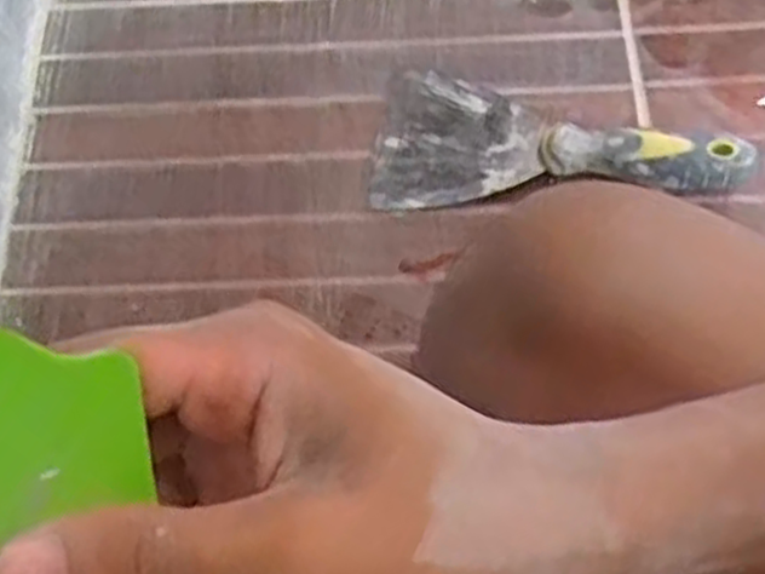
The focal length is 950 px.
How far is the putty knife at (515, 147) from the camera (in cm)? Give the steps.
Edge pixels: (371, 166), (755, 147)
Actual size across the view ≈ 20.7 cm
Size in pixels = √((755 − 371)² + (166 − 147)²) = 384 px
Depth = focal length × actual size / size in pixels = 950 × 20.7 / 384 = 51.2 cm
